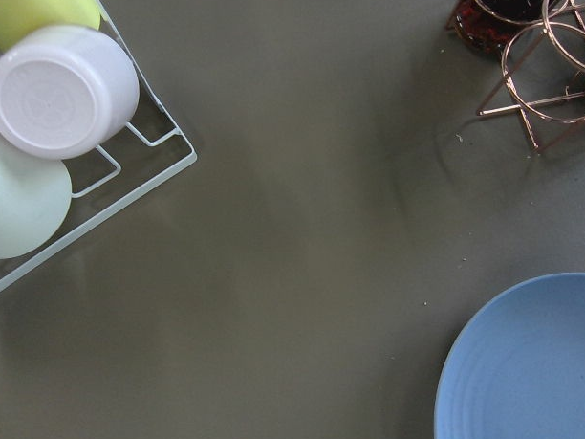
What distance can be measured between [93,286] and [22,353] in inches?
2.75

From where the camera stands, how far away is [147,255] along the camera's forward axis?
355 mm

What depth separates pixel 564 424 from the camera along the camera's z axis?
0.326 m

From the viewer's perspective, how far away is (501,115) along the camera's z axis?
0.391 meters

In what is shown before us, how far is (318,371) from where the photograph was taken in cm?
33.5

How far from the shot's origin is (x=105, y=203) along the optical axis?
1.194ft

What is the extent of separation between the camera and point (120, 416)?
12.77 inches

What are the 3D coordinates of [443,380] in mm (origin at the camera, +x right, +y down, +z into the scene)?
(107, 114, 313)

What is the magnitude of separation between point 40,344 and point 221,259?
15.0cm

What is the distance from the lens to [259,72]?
396mm

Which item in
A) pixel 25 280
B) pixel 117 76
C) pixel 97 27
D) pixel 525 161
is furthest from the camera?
pixel 525 161

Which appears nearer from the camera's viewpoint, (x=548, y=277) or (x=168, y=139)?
(x=548, y=277)

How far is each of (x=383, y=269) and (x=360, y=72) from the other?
177 mm

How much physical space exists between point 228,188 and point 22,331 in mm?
192

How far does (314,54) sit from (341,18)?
0.046m

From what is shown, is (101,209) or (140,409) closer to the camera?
(140,409)

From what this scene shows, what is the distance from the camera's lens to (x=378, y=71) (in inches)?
15.70

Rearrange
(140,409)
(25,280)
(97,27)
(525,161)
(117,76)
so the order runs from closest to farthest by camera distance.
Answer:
(117,76) → (97,27) → (140,409) → (25,280) → (525,161)

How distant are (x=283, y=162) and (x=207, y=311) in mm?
137

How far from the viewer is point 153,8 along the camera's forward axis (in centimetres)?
41.1

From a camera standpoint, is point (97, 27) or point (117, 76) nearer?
point (117, 76)

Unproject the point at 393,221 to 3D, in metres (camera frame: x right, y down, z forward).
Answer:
(0.083, 0.002, 0.365)

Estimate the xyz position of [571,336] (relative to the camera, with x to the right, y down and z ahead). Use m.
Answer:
(0.215, 0.090, 0.340)
